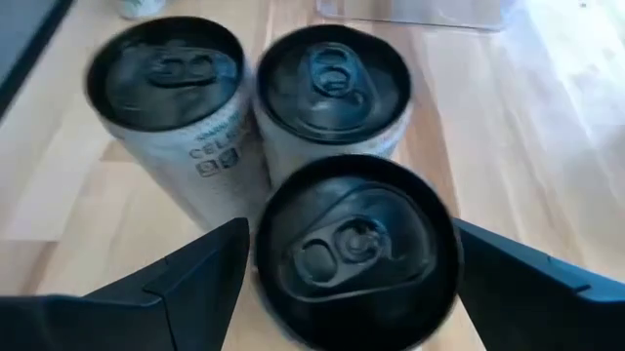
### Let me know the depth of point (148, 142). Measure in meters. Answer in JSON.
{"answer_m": 0.105}

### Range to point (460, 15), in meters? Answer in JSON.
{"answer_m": 0.370}

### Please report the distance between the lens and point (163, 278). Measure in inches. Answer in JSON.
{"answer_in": 2.5}

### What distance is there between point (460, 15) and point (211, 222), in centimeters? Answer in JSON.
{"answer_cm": 37.2}

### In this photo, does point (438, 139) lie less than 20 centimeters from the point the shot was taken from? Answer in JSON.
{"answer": false}

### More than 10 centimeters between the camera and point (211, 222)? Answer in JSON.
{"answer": true}

